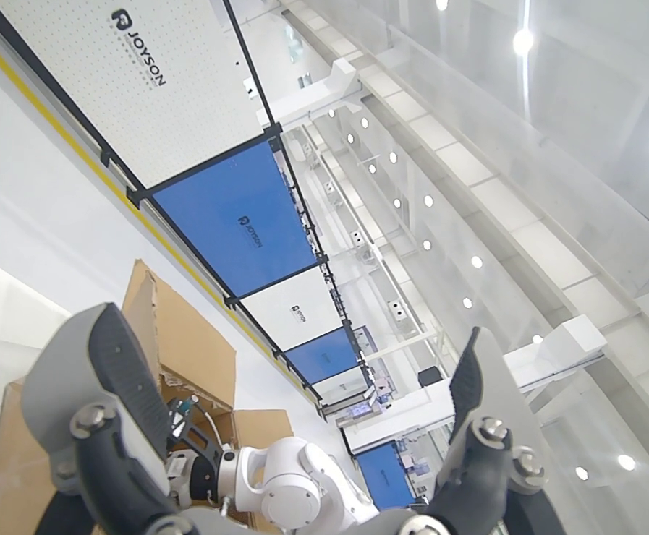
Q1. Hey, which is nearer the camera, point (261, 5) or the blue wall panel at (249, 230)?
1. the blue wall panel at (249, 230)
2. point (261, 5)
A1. 1

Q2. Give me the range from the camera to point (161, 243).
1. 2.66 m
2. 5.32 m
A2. 1

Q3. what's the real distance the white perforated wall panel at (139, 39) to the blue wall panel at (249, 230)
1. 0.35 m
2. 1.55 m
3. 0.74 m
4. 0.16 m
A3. 2

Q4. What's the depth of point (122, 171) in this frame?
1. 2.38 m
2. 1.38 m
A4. 1

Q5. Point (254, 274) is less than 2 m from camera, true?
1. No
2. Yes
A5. 1

